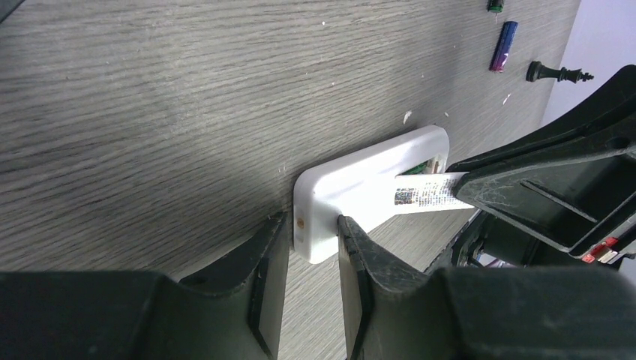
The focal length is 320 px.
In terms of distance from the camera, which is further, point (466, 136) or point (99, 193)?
point (466, 136)

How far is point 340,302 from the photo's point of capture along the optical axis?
0.226 m

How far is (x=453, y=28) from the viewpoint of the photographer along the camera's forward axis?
8.58 inches

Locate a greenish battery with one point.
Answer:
(495, 4)

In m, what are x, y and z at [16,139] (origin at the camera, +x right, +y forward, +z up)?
(-0.070, 0.075, 0.010)

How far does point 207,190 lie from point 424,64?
15.8 cm

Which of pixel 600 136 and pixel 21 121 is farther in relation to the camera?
pixel 600 136

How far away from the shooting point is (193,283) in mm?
72

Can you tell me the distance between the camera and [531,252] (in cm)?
41.8

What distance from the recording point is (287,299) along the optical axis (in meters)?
0.177

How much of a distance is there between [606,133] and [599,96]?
33 mm

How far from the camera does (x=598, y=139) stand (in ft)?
0.543

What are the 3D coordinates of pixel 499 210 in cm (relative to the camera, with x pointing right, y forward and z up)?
(10.7, 18.9, -1.7)

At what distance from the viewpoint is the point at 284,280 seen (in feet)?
0.425

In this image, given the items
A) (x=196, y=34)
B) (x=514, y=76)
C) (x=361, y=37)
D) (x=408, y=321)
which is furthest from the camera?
(x=514, y=76)

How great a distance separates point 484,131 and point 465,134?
0.056 m

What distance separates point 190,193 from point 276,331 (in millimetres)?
55

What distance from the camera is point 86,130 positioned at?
84mm
